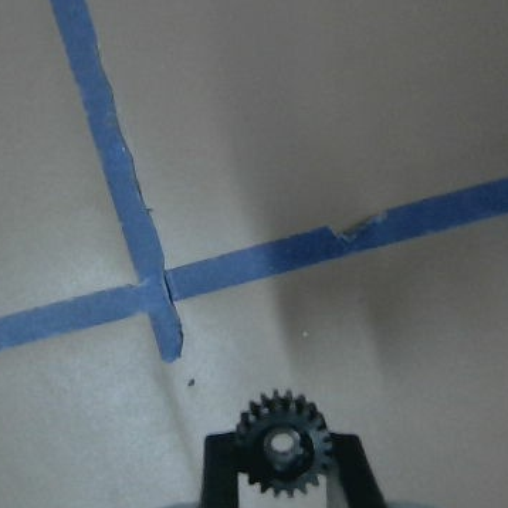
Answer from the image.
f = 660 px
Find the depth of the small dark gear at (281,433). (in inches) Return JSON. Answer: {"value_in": 5.9}
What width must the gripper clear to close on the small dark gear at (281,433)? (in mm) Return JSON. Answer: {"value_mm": 21}
